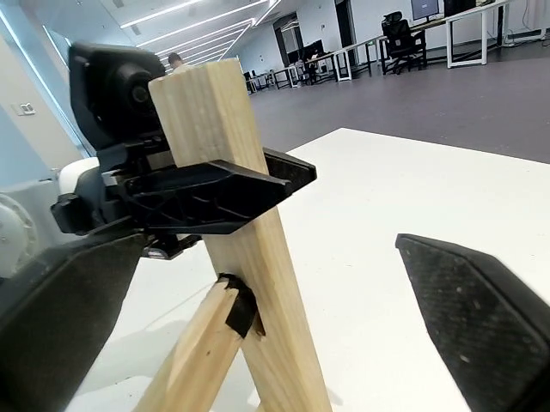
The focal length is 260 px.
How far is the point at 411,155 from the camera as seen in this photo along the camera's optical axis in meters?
0.498

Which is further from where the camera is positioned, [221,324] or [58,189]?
[58,189]

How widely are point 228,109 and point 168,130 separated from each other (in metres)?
0.026

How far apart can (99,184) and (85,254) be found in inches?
3.79

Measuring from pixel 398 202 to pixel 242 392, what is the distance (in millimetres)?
320

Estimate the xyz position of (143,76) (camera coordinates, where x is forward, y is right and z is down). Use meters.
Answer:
(0.120, -0.060, -0.066)

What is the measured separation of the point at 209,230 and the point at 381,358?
0.615ft

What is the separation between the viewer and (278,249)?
0.382 feet

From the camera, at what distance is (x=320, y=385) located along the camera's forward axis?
0.143 meters

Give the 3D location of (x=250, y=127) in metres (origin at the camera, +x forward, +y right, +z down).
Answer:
(0.102, -0.009, -0.037)

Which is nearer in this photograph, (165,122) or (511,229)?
(165,122)

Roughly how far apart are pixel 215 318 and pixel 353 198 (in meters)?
0.376

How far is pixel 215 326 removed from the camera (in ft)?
0.323

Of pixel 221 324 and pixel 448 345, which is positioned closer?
pixel 448 345

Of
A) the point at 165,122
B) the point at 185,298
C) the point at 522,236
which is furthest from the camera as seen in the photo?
the point at 185,298

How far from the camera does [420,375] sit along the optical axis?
19.0 centimetres

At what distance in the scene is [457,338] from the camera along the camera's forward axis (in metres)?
0.067

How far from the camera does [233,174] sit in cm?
9.1

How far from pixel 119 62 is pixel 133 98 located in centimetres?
1.5

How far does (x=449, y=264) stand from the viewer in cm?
6.9

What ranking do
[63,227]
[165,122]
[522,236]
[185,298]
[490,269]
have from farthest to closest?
1. [185,298]
2. [522,236]
3. [63,227]
4. [165,122]
5. [490,269]

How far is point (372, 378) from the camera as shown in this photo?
19.8cm

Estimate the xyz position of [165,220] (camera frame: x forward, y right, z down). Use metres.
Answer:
(0.108, -0.045, 0.000)
